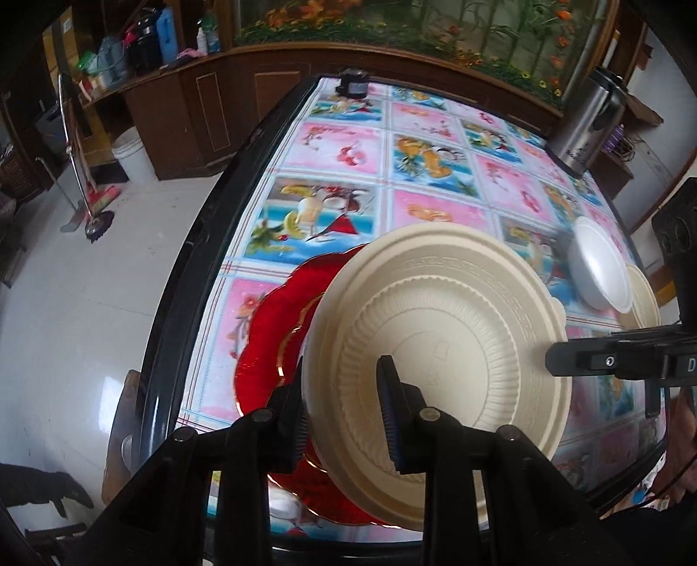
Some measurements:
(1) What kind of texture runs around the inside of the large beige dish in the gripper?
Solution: Fine radiating ridges
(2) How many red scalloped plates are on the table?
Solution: There is one red scalloped plate on the table.
(3) Is the red plate at (x=265, y=348) nearer the camera than the cream plate at (x=440, y=369), or is it the reverse?
Solution: the cream plate
(4) Can you tell if the point at (x=436, y=310) is more than 10 cm away from the camera?
Solution: yes
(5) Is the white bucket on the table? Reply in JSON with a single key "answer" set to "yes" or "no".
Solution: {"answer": "no"}
(6) distance from the tabletop at (x=435, y=204) to the cream plate at (x=440, y=369) (cm)? Round it.
Solution: 23 cm
(7) Which lies at a shorter distance from the camera: the point at (x=187, y=211) or the tabletop at (x=435, y=204)?
Solution: the tabletop at (x=435, y=204)
